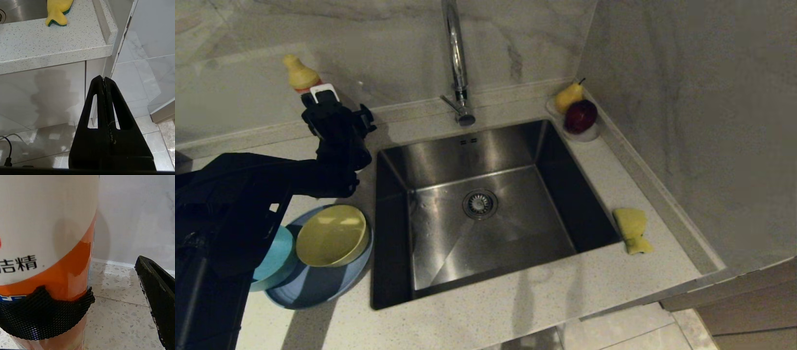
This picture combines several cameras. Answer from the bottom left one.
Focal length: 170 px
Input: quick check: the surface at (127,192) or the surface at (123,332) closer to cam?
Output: That would be the surface at (127,192).
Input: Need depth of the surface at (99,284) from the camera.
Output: Looks like 8.3 inches.
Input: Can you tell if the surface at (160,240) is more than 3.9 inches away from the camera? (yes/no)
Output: yes
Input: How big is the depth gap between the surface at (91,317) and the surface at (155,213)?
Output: Depth difference is 1.1 inches.
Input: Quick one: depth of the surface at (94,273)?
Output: I'd say 8.2 inches.
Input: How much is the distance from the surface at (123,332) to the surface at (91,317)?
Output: About 1.3 inches.
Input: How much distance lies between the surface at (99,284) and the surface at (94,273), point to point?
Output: Close to 0.6 inches.
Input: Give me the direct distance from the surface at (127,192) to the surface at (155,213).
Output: roughly 1.2 inches
